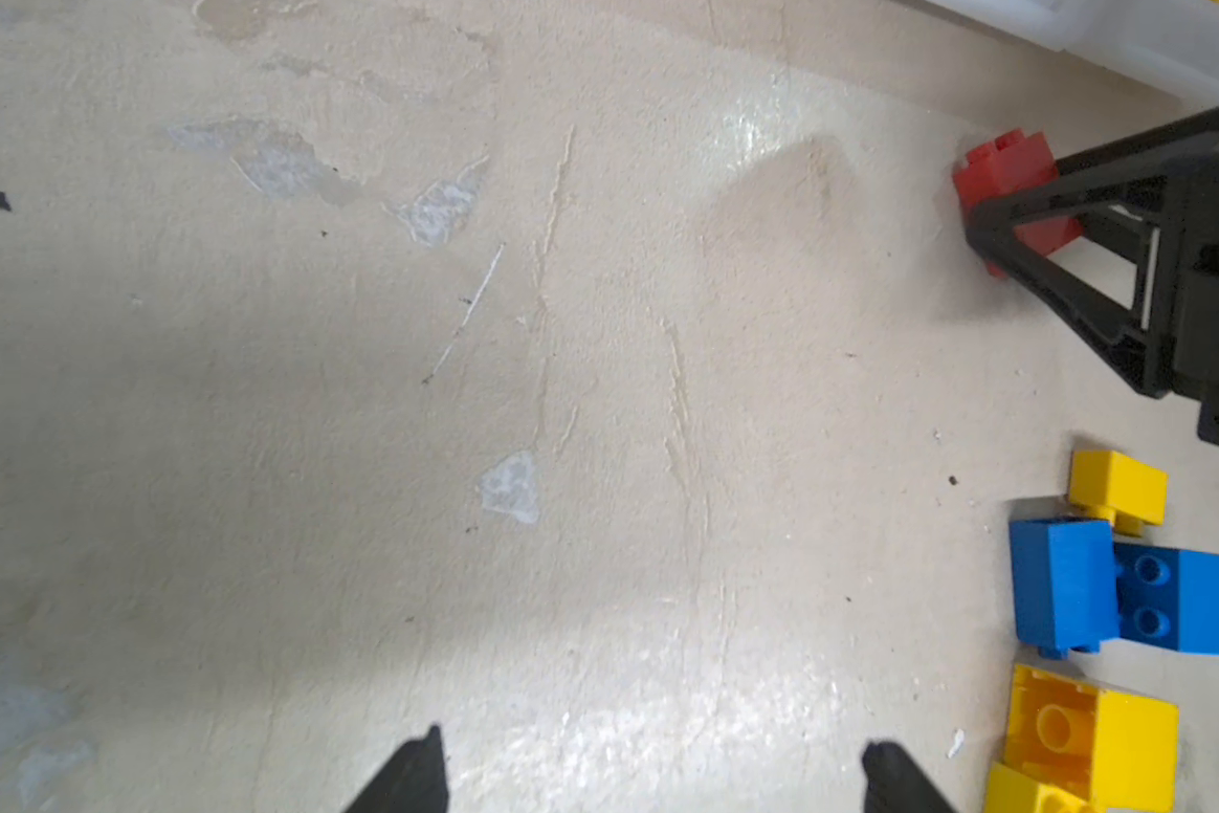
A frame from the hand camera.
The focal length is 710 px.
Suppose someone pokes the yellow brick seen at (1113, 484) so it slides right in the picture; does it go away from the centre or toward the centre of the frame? away from the centre
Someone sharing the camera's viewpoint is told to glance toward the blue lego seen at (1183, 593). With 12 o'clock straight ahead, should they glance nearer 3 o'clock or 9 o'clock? 3 o'clock
